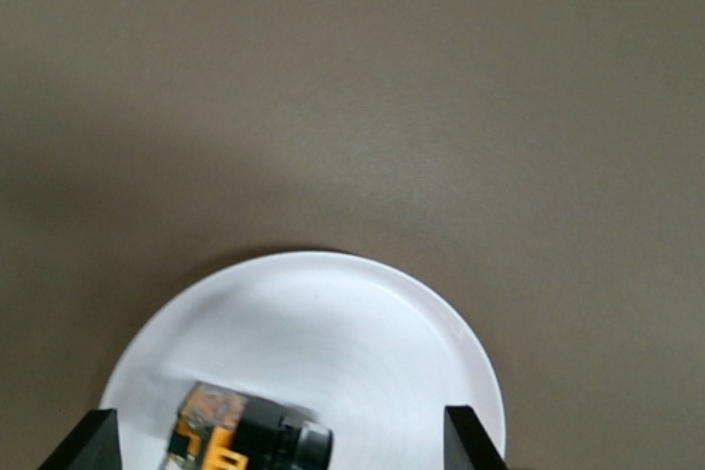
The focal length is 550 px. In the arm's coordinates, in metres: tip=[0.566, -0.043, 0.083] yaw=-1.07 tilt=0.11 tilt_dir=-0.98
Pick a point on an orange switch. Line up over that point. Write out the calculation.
Orange switch: at (243, 443)
Going straight down, the gripper lands at: (271, 325)
Offset right in the image ≈ -0.013 m
Offset up in the image ≈ -0.038 m
Image right, in the arm's axes = (cos(yaw), sin(yaw)) = (cos(-1.07), sin(-1.07)) = (0.480, -0.877)
Image up, in the arm's axes = (-sin(yaw), cos(yaw)) = (0.877, 0.480)
Move = offset right × image right + offset up × image up = -0.013 × (0.480, -0.877) + (-0.038) × (0.877, 0.480) = (-0.040, -0.007) m
New position = tip + move = (0.566, -0.043) + (-0.040, -0.007) = (0.526, -0.050) m
Distance to move = √((-0.040)² + (-0.007)²) = 0.041 m
Lined up to begin with (within 0.02 m)? 0.041 ≥ 0.02, so no
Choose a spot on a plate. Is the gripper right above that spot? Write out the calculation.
Plate: at (398, 342)
Going straight down, the gripper lands at: (271, 325)
Offset right in the image ≈ 0.060 m
Offset up in the image ≈ -0.011 m
Image right, in the arm's axes = (cos(yaw), sin(yaw)) = (cos(-1.07), sin(-1.07)) = (0.480, -0.877)
Image up, in the arm's axes = (-sin(yaw), cos(yaw)) = (0.877, 0.480)
Move = offset right × image right + offset up × image up = 0.060 × (0.480, -0.877) + (-0.011) × (0.877, 0.480) = (0.019, -0.058) m
New position = tip + move = (0.566, -0.043) + (0.019, -0.058) = (0.585, -0.101) m
Distance to move = √(0.019² + (-0.058)²) = 0.061 m
Lined up (within 0.02 m)? 0.061 ≥ 0.02, so no
